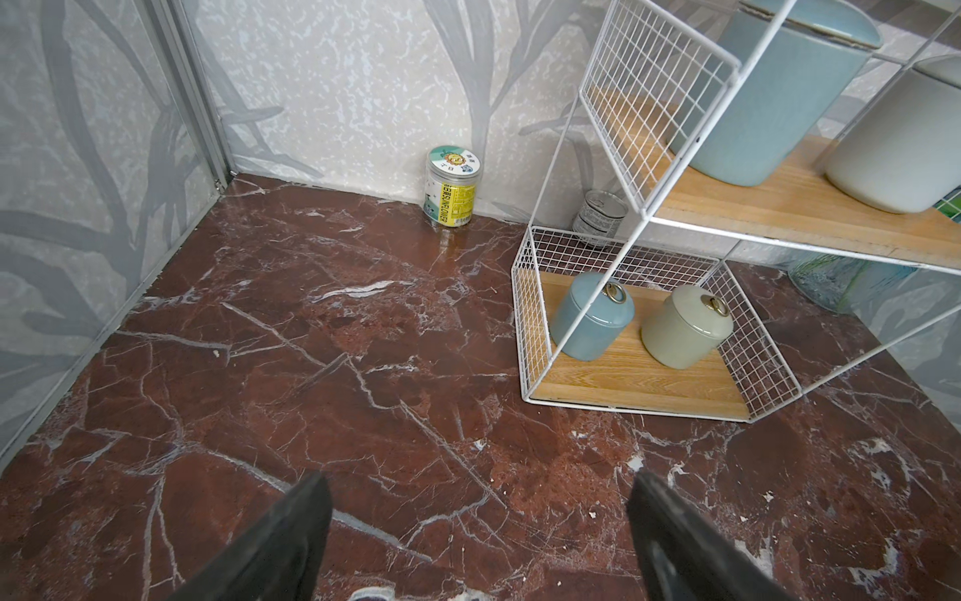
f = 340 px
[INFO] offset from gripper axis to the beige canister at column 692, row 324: 25 cm to the right, then 11 cm down
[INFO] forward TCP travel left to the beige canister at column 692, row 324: 27 cm
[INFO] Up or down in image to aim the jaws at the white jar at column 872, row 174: up
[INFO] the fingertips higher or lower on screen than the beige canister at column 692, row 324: lower
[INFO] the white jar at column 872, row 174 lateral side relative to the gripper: right
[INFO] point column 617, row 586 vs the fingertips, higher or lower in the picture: lower
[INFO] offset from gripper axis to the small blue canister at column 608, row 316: 14 cm to the right, then 9 cm down
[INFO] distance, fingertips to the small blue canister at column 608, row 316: 30 cm
